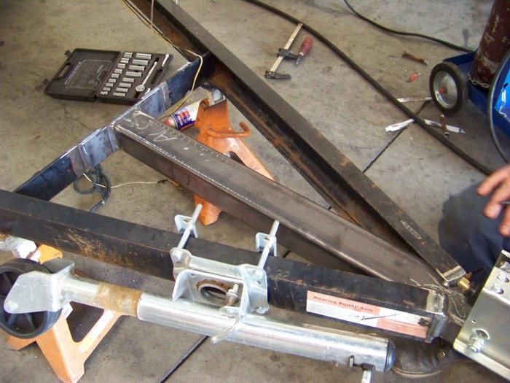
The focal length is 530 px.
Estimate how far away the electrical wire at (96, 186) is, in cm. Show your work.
Endpoints: (83, 174), (105, 203)
Real span ≈ 11.9 cm
Span in pixels = √((105 − 83)² + (203 − 174)²) = 36 px
Distance from the camera = focal length × real span ÷ span in pixels = 530 × 11.9 ÷ 36 = 175.2 cm
